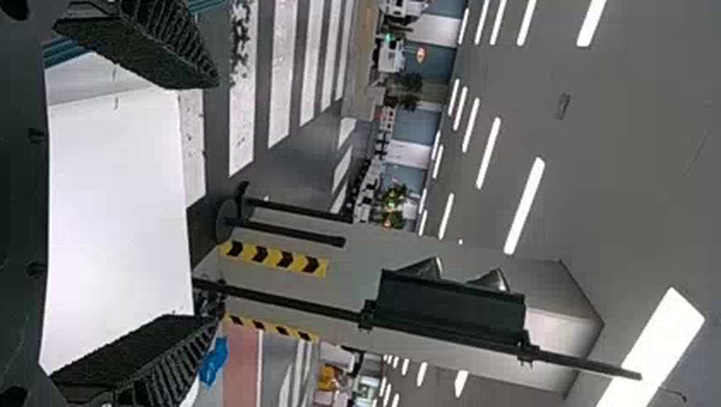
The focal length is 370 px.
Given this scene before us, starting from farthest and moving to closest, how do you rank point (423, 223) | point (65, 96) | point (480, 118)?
point (423, 223) > point (480, 118) > point (65, 96)

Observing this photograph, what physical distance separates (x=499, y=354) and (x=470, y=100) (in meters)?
7.758

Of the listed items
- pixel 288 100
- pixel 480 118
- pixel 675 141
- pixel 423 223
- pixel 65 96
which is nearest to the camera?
pixel 65 96

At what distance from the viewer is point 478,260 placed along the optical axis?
9.888 ft

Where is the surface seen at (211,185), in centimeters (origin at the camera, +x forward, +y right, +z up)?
(239.9, -96.5, 11.7)

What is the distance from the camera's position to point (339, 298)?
273.7 centimetres

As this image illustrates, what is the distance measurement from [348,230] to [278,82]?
55.83 inches

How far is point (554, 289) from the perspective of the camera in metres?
2.761

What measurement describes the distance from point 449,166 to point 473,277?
769.5 centimetres

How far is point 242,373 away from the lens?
381.3 centimetres

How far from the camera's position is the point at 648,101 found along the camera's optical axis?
245.8 centimetres

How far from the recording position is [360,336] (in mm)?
2808

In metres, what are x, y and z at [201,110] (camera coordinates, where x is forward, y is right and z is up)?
(2.088, -0.900, 0.529)

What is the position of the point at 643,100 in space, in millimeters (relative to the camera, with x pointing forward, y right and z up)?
(2517, 1932, 710)

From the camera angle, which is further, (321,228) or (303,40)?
(303,40)

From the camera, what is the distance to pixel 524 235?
4131 mm

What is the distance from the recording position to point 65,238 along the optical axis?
46.1cm

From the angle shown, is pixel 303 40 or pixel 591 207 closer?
pixel 591 207

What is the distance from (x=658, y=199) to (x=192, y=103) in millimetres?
2737

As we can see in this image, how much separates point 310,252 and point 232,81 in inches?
51.14

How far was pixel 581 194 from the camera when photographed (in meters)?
3.097

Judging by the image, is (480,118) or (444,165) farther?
(444,165)

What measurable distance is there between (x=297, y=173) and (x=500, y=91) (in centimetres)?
407.8
